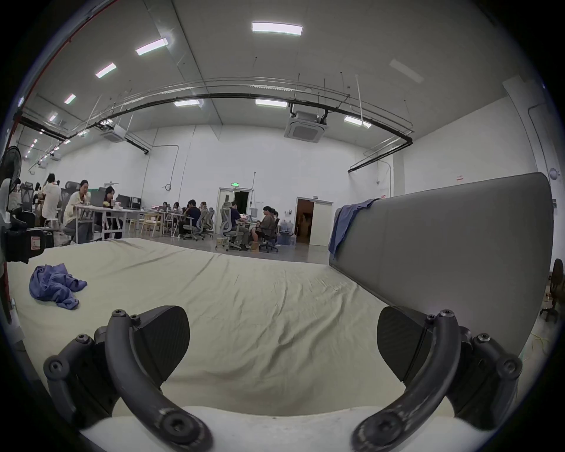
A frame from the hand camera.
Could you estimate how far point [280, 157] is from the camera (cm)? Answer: 727.3 centimeters
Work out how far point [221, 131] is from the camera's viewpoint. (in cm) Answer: 695.7 centimeters
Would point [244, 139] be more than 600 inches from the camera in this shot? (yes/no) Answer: no
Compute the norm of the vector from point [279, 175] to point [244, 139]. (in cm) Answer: 248.2 centimeters
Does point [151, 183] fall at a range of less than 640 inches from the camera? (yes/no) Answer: yes
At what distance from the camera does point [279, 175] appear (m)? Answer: 7.288 meters
